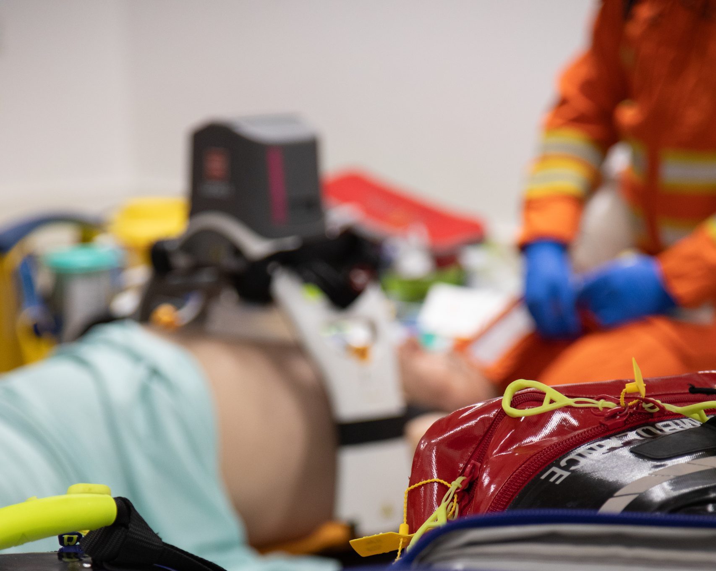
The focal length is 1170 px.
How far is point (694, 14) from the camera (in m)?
1.306
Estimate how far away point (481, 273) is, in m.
2.175
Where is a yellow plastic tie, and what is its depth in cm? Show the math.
Position in the image: (403, 530)
Edge pixels: (361, 556), (463, 477)
Apparent size = √((463 − 361)² + (556 − 477)²) = 129 px
Actual size ≈ 8.5 cm
Depth = focal length × actual size / apparent size = 1170 × 8.5 / 129 = 77.1 cm
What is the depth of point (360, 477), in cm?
138.5
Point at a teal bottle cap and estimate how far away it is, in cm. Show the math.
Position in the image: (82, 259)
Edge pixels: (42, 260), (121, 257)
Apparent size = √((121 − 42)² + (260 − 257)²) = 79 px
Actual size ≈ 12.9 cm
Depth = focal length × actual size / apparent size = 1170 × 12.9 / 79 = 191.1 cm
